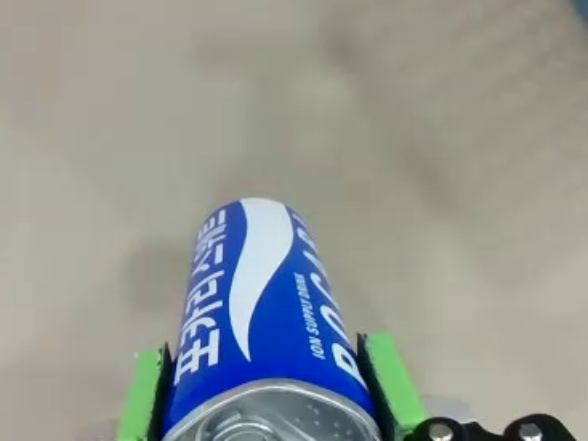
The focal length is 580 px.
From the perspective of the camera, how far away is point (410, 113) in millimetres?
291

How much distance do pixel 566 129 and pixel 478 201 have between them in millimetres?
70

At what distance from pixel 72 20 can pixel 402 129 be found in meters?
0.177

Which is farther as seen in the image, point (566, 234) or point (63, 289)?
point (566, 234)

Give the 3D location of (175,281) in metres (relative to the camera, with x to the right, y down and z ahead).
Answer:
(-0.059, 0.031, 0.284)

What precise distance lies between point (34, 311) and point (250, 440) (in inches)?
8.02

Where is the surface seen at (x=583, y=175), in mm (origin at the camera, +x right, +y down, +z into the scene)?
(168, -25, 306)

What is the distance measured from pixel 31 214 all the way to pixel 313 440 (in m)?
0.212

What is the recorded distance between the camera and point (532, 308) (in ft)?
1.015

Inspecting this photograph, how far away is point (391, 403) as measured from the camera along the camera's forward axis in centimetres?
11.8

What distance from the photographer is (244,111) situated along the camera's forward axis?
0.920 feet

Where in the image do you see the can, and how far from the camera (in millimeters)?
(266,308), 137 millimeters

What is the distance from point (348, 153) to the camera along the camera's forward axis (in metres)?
0.288

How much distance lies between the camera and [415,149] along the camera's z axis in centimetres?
29.3

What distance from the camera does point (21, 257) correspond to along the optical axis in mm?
273

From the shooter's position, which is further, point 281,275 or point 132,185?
point 132,185

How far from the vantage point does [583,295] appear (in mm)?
313

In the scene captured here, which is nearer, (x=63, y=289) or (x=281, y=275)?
(x=281, y=275)
